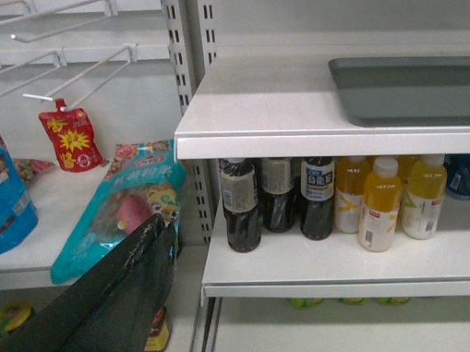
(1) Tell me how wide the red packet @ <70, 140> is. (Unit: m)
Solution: 0.094 meters
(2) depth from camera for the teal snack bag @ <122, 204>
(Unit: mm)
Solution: 679 millimeters
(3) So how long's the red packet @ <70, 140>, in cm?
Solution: 17.1 centimeters
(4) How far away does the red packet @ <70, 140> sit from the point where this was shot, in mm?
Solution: 821 millimeters
